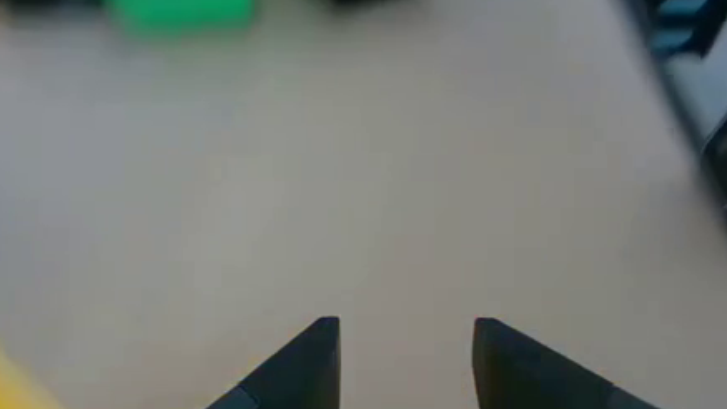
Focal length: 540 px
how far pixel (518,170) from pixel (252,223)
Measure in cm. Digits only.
16.4
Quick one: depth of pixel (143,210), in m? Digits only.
0.312
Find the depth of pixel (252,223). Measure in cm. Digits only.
30.5
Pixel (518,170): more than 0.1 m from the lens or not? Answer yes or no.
Yes
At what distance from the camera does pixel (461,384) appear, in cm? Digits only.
23.9
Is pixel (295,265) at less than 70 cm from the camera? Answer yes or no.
Yes
